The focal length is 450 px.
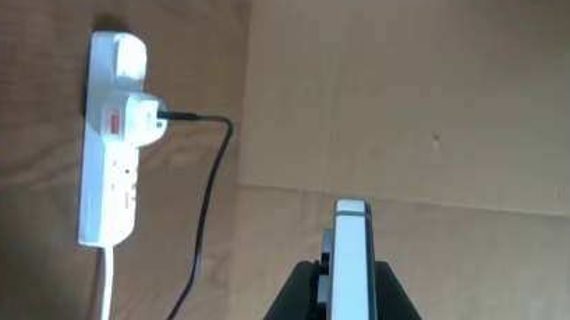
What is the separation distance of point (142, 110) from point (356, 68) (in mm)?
463

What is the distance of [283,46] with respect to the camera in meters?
0.837

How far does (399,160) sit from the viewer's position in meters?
0.783

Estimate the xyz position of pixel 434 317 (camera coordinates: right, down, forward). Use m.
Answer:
(0.260, 0.275, 0.779)

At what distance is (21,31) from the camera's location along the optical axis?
362 millimetres

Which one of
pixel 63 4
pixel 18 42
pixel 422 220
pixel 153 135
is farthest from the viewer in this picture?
pixel 422 220

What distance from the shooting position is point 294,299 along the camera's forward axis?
77 millimetres

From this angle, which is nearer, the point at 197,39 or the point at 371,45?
the point at 197,39

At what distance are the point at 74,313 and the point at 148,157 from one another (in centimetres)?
18.0

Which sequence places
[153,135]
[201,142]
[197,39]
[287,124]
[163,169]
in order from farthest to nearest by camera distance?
1. [287,124]
2. [201,142]
3. [197,39]
4. [163,169]
5. [153,135]

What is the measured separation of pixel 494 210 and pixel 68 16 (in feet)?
2.205

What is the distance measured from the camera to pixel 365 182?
801 mm

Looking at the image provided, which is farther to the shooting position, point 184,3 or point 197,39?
point 197,39

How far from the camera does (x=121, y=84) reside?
0.436 metres

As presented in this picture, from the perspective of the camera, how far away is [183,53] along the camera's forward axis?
24.23 inches

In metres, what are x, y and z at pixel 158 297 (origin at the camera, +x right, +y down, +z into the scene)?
(-0.159, 0.174, 0.619)

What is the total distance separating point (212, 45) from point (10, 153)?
0.390 meters

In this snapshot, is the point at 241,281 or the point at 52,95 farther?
the point at 241,281

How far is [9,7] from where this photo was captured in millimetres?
350

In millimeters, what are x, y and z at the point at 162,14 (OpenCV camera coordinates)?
(-145, -175, 553)

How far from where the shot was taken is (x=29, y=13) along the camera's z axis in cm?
36.8

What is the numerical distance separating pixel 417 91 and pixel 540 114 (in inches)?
8.26

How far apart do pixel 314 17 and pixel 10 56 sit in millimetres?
560
